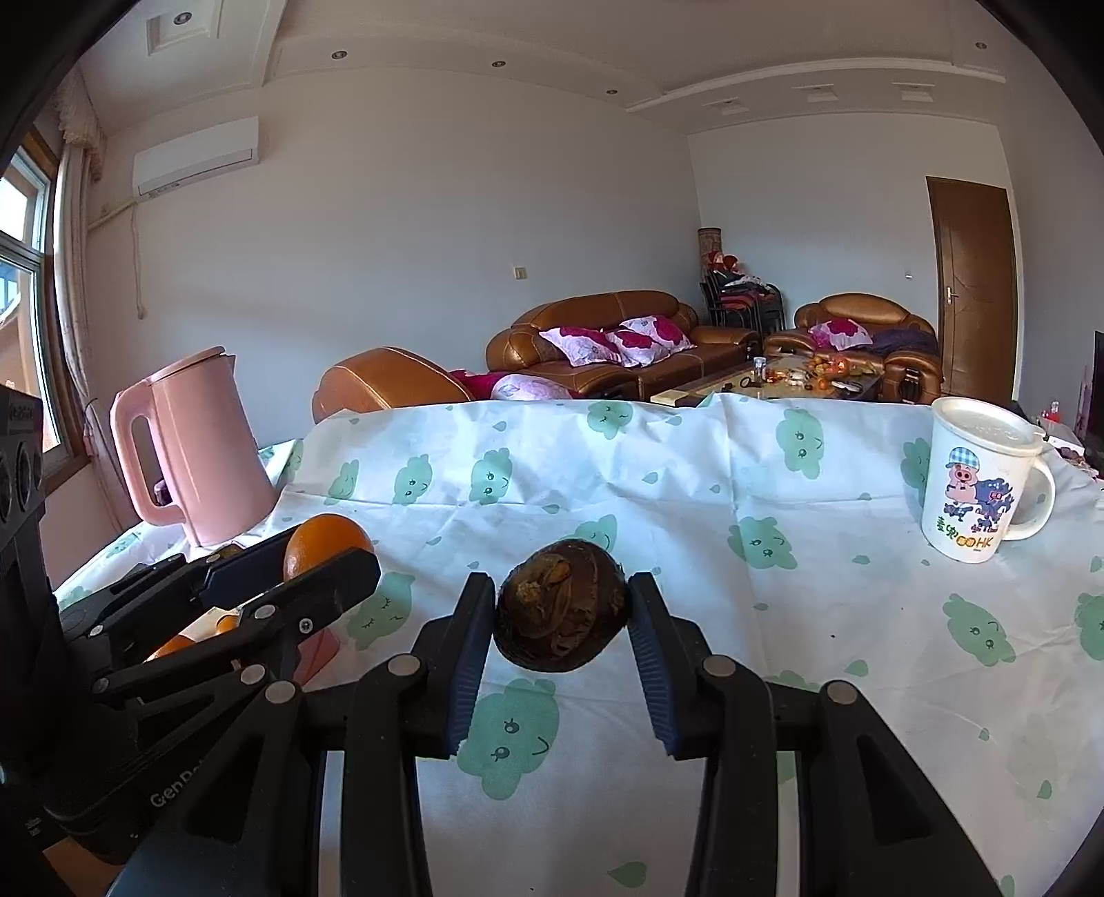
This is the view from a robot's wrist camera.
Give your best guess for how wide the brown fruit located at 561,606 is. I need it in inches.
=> 1.6 inches.
